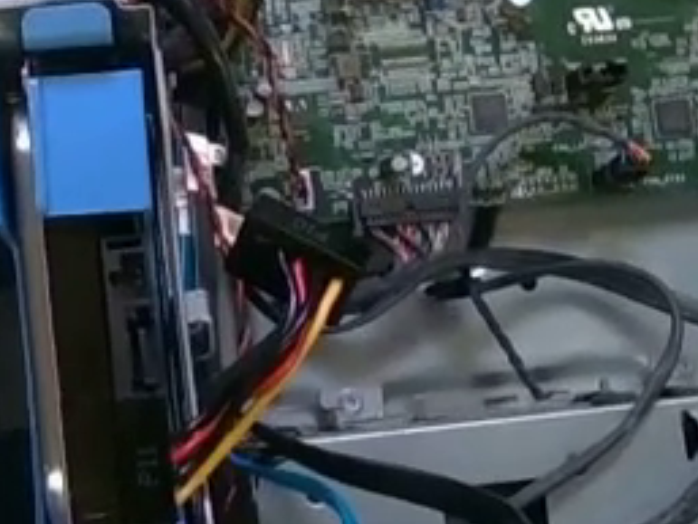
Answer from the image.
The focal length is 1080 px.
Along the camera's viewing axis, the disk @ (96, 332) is 19.3 centimetres out.
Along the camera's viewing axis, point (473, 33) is 35.3 centimetres out.
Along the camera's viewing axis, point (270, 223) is 19.1 centimetres out.
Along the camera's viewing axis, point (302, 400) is 34.1 centimetres out.
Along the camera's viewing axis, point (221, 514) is 21.2 centimetres out.
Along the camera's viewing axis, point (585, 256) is 36.3 centimetres out.
